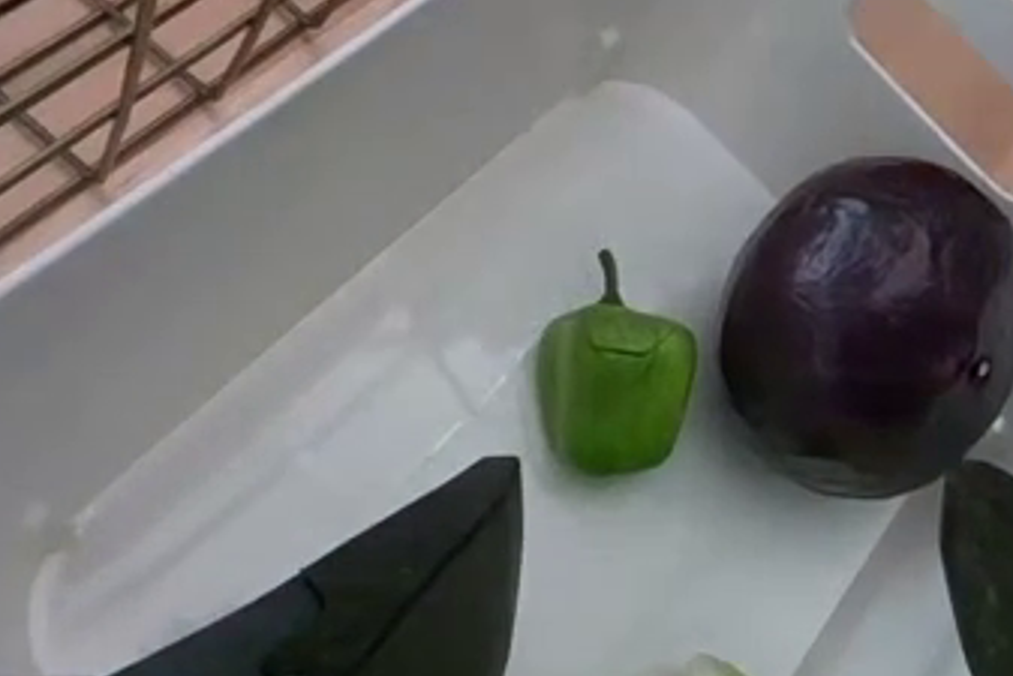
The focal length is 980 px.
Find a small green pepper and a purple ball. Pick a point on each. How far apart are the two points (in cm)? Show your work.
Small green pepper: pixel (617, 383), depth ≈ 18.5 cm
Purple ball: pixel (873, 322), depth ≈ 17.5 cm
Gap across the image ≈ 4.7 cm
Depth gap = 18.5 − 17.5 = 1.0 cm
Distance = √(gap across the image² + depth gap²) = √(4.7² + 1.0²) = 4.8 cm
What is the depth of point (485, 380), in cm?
20.0
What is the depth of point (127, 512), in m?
0.17
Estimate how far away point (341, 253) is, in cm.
18.1
